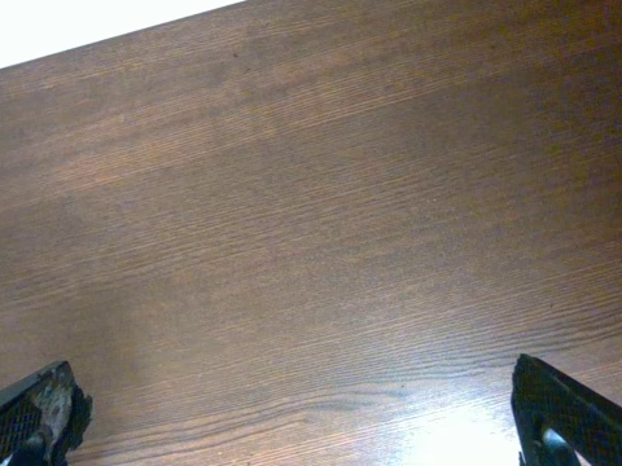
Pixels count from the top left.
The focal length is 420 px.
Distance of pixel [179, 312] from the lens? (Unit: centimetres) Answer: ~39.8 cm.
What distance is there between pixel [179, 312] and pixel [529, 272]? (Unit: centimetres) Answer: ~33.8 cm.
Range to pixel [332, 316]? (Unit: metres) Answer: ~0.404 m.
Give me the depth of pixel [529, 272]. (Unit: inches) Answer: ~16.4 in.
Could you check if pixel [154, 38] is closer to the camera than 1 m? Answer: Yes.
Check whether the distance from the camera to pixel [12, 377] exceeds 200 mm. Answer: Yes.
